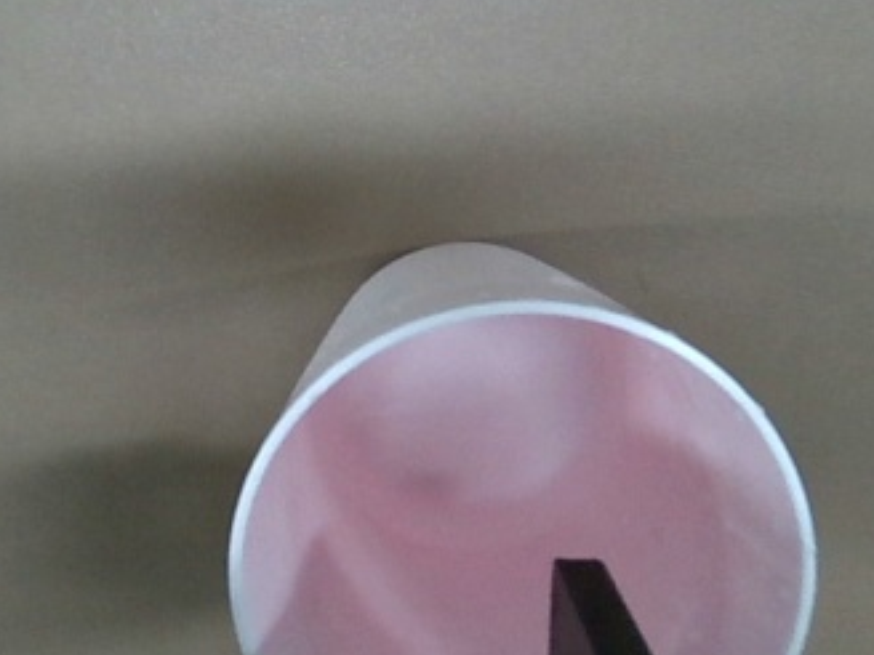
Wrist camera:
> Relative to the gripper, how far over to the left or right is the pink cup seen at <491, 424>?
right 0.042 m
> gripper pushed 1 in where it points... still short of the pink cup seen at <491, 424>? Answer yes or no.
yes
